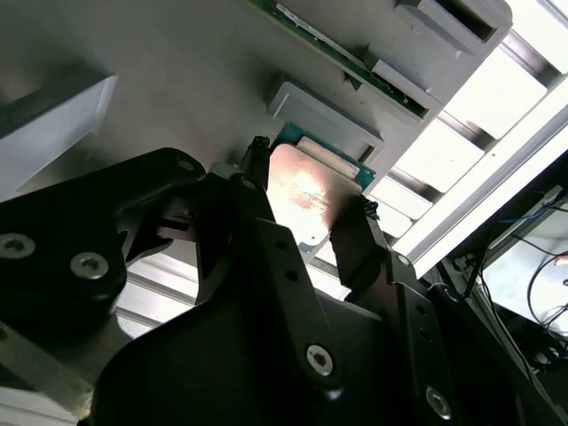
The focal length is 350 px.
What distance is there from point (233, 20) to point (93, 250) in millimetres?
122

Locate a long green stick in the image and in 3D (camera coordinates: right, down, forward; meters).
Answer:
(345, 61), at (0.025, -0.060, 0.140)

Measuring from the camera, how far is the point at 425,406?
0.06 m

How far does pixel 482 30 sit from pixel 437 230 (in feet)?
0.40

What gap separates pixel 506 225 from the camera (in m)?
1.00

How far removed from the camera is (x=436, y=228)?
221 millimetres

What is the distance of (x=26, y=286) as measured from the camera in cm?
5.7

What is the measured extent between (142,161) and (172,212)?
0.055 feet

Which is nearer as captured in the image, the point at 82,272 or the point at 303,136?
the point at 82,272

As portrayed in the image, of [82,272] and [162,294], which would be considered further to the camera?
[162,294]

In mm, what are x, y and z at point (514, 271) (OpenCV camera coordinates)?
(794, 205, 1194)

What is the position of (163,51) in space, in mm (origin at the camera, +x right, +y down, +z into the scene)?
(-53, -72, 157)

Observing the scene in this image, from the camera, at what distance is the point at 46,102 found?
12.5 cm

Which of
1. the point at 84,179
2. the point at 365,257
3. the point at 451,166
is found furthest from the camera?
the point at 451,166

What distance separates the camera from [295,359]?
0.06 metres

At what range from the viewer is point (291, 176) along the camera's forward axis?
14.2cm

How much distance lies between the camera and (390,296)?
0.321 ft

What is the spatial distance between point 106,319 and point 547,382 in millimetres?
2104
